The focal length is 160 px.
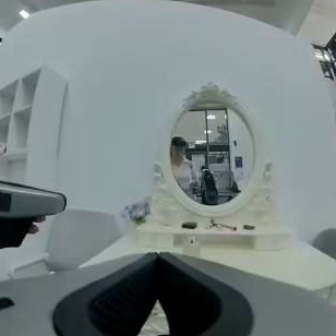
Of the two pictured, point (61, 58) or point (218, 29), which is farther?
point (61, 58)

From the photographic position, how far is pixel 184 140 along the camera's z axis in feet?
2.982

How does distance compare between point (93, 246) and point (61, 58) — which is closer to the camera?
point (93, 246)

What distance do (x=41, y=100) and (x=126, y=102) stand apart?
2.007 ft

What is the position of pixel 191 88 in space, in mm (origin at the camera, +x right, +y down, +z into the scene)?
(142, -468, 927)

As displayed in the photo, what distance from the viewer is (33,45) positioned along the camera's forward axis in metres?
1.368

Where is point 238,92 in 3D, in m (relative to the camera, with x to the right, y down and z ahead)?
(0.404, -0.433, 0.869)

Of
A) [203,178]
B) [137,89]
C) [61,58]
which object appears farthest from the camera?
[61,58]

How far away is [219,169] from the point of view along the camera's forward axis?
870 millimetres

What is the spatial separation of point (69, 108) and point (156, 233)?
3.654 ft

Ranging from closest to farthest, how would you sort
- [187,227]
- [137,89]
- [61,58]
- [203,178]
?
[187,227] → [203,178] → [137,89] → [61,58]

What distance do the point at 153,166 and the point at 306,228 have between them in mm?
921

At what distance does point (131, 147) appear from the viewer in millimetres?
968

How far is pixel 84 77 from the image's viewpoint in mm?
1116

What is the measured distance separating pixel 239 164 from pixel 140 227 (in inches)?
24.14

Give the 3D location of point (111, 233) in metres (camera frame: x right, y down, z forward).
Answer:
(-0.321, 0.374, 0.873)

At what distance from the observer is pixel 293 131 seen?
0.794m

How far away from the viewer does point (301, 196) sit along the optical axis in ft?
2.465

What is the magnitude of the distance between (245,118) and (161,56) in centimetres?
67.6

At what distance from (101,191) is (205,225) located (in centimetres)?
65.3

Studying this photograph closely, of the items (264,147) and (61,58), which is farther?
(61,58)

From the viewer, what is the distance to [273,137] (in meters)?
0.809

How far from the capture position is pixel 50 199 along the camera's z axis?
15.9cm
